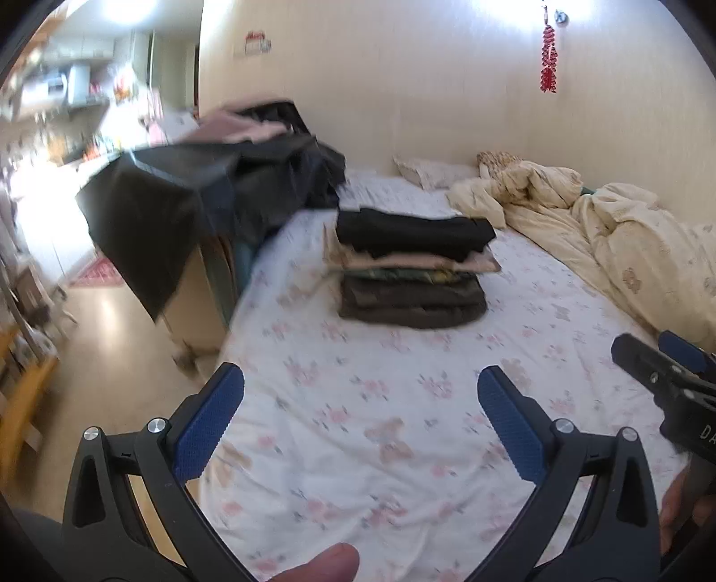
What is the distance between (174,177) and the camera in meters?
0.39

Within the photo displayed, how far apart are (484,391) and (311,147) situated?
101.3 cm

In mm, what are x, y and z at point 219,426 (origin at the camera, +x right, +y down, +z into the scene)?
(-52, 51, 83)

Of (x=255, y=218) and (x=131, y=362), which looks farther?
(x=131, y=362)

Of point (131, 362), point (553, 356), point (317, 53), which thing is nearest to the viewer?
point (553, 356)

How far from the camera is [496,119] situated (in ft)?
4.41

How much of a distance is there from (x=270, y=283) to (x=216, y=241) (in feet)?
0.47

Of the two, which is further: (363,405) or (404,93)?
(404,93)

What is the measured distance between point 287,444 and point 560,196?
1.15 metres

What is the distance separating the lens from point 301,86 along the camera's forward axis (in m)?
1.18

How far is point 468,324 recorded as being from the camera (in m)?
0.49

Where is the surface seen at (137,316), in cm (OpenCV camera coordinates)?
(-111.7, 14.6, 104.8)

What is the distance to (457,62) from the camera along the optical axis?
3.751 ft

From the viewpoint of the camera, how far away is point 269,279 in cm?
52.1

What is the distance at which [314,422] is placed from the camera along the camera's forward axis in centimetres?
30.9

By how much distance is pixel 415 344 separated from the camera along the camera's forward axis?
0.45 m

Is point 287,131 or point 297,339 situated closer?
point 297,339

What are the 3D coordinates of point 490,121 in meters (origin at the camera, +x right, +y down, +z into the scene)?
(0.813, -1.035, 1.354)

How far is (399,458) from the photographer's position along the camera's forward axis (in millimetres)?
277

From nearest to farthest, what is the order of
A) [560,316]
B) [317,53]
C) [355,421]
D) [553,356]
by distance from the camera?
[355,421]
[553,356]
[560,316]
[317,53]

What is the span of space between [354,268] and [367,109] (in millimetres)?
1269

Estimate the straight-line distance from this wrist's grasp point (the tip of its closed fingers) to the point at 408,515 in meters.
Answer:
0.23

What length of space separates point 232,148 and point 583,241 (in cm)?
109.9

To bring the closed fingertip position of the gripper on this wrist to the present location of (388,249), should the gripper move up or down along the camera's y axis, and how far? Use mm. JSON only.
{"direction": "up", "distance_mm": 100}

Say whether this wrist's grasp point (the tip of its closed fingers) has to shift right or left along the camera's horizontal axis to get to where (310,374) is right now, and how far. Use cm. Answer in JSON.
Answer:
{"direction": "left", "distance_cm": 7.0}

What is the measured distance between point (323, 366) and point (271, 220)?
0.36 meters

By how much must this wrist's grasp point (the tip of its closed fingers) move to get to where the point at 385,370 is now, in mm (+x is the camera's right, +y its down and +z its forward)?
(38, 87, 265)
